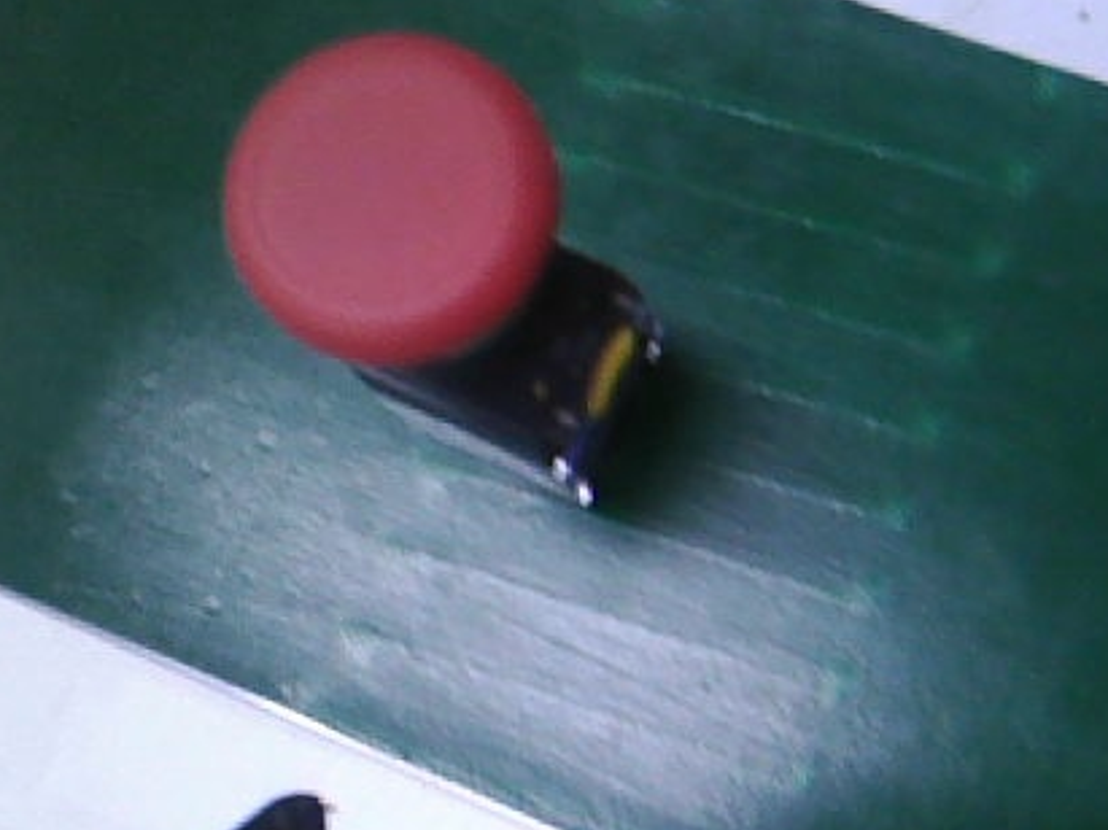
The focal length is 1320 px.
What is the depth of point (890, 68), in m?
0.228
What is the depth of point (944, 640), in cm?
20.8
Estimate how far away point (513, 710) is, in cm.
21.1
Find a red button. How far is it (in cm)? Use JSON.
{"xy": [392, 168], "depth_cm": 14.6}
